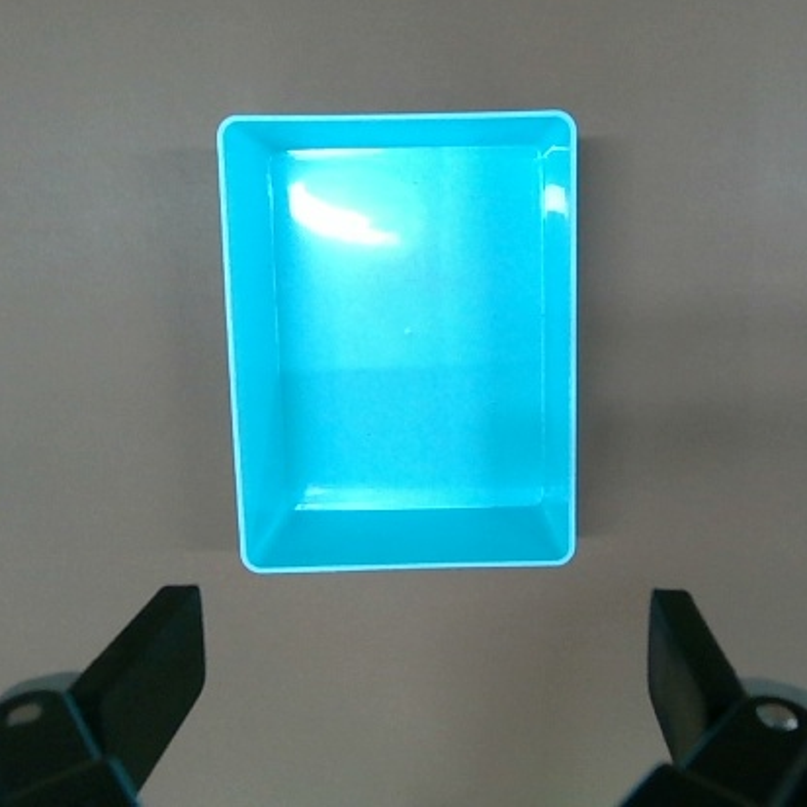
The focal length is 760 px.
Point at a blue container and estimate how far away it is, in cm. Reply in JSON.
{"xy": [243, 358], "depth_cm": 54.0}
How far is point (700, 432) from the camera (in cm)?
64.5
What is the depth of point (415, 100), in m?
0.60
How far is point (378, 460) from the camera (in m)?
0.64
